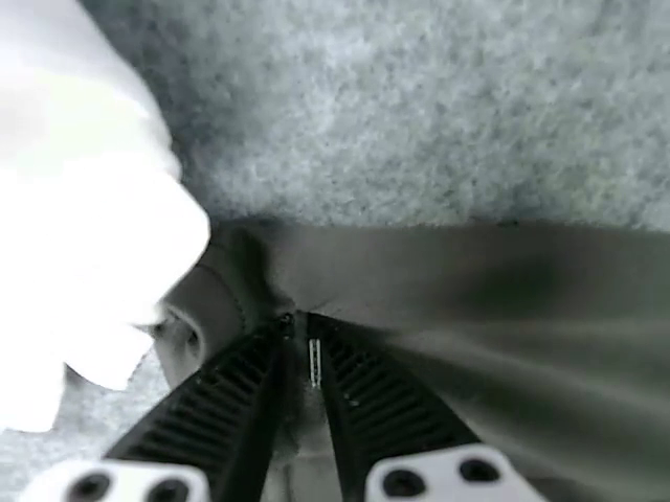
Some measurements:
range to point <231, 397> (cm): 9.5
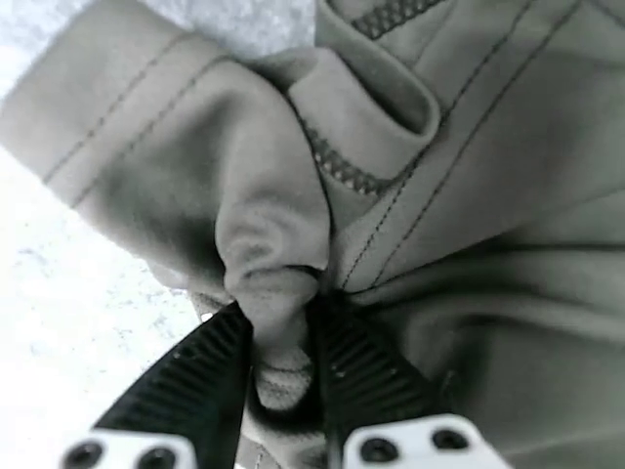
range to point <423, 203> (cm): 14.6
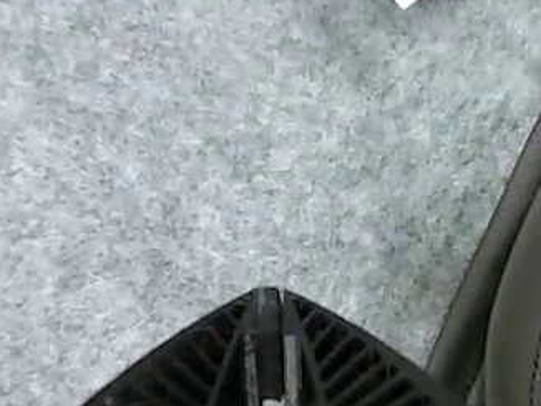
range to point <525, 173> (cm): 15.4
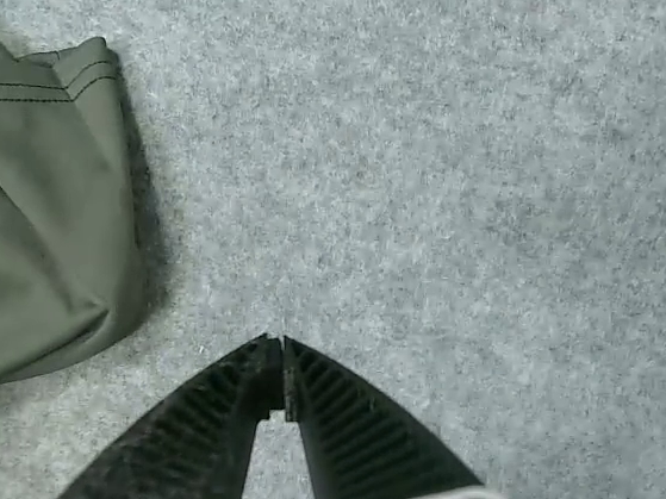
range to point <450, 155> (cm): 24.3
